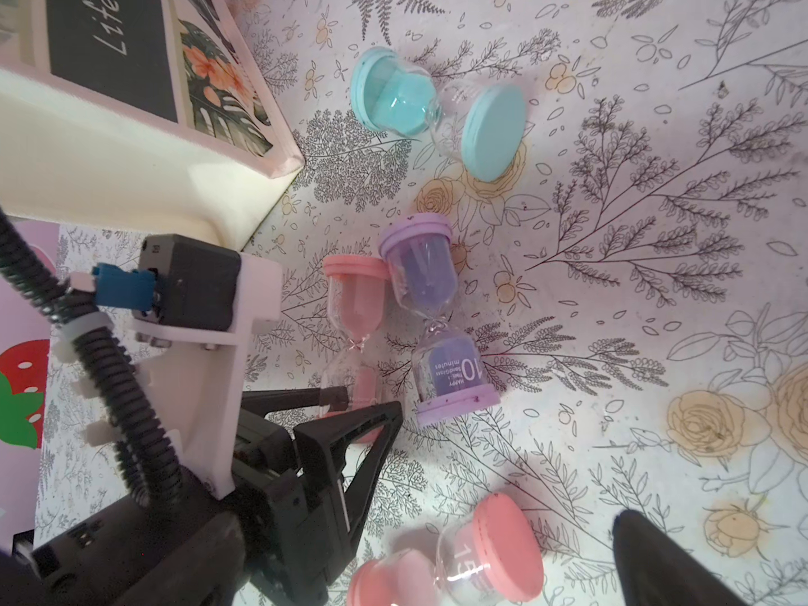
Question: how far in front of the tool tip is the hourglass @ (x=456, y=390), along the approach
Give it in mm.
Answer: 86 mm.

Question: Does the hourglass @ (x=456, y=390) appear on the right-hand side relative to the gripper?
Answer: Yes.

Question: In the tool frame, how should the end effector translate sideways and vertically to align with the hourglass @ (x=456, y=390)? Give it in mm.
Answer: Right 14 mm, then down 21 mm.

